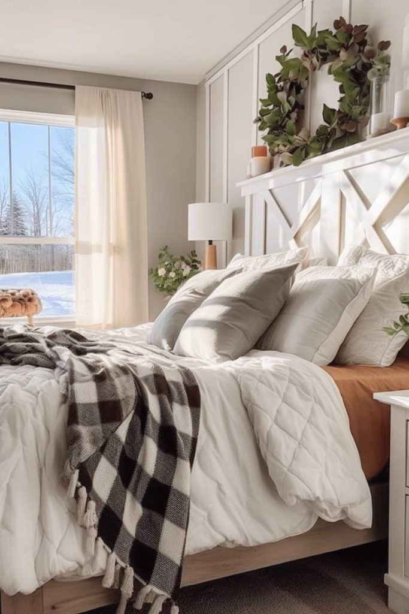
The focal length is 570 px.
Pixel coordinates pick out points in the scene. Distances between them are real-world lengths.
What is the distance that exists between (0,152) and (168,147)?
1399 millimetres

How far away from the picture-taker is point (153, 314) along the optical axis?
5.00 meters

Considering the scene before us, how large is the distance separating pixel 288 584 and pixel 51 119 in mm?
4013

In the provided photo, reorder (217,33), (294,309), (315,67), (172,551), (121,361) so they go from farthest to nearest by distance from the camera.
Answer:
(217,33) > (315,67) > (294,309) > (121,361) > (172,551)

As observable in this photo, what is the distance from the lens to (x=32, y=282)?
480cm

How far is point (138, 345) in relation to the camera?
2.41 metres

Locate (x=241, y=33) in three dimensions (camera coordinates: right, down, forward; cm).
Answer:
(26, -188, 391)

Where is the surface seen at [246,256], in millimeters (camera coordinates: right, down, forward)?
(261, -315, 3529)

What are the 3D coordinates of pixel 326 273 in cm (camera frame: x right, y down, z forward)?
(49, -13, 229)

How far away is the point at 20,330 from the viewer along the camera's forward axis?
2564 millimetres

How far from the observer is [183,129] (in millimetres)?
4969

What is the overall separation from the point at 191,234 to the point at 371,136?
1859 millimetres

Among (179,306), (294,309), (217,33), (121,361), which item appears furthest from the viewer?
(217,33)

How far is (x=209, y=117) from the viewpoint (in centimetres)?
474

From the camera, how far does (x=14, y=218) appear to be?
4707mm

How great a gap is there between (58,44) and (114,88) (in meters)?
0.71

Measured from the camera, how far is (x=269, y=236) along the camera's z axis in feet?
11.6

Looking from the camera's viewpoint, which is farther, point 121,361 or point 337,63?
point 337,63

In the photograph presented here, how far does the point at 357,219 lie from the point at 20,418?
1.87 meters

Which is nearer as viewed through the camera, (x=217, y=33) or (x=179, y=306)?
(x=179, y=306)

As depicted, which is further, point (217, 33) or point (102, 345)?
point (217, 33)

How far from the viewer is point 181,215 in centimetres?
505

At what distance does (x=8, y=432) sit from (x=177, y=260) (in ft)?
11.4
